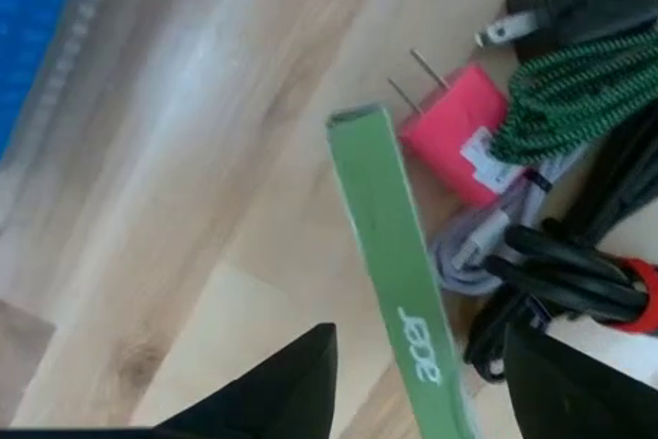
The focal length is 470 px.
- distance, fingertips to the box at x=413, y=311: 0.9 cm
